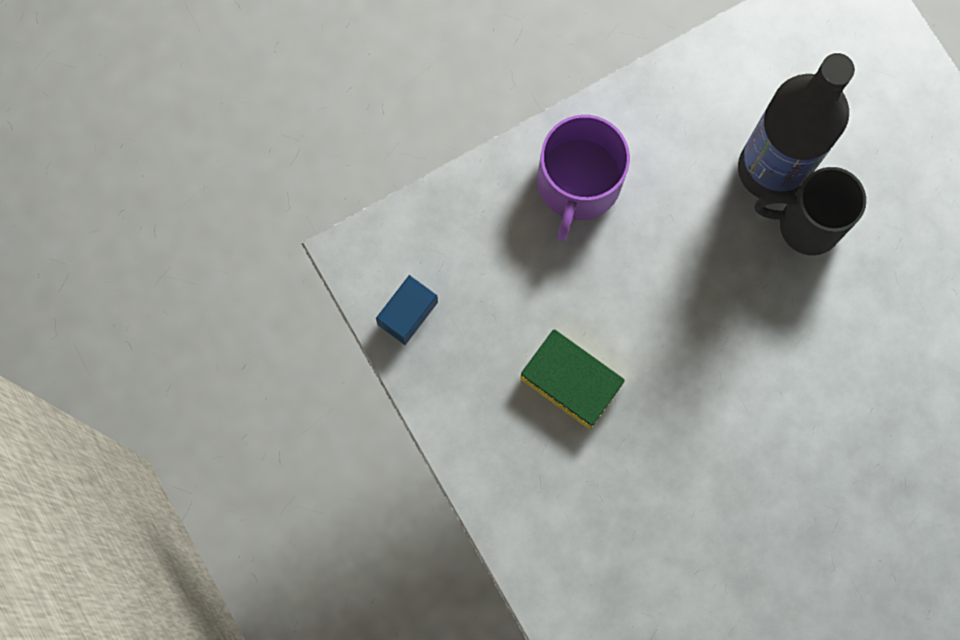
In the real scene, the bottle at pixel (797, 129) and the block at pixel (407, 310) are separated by 0.43 metres, point to point.
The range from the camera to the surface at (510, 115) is 2.44 metres.
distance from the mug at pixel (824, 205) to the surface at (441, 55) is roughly 0.93 metres
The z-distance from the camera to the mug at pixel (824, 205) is 1.69 metres.
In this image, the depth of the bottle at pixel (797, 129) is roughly 1.50 metres.
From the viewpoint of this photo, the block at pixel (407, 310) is 1.63 metres away.
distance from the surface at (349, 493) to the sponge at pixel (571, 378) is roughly 0.78 metres
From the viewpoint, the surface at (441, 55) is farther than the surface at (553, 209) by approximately 0.78 metres.
